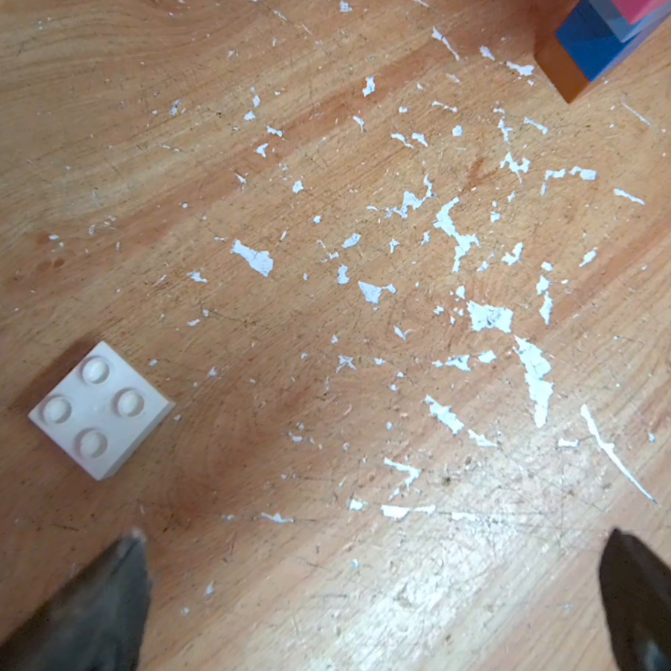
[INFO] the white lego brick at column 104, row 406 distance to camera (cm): 17.4
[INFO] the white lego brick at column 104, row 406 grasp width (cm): 3.4
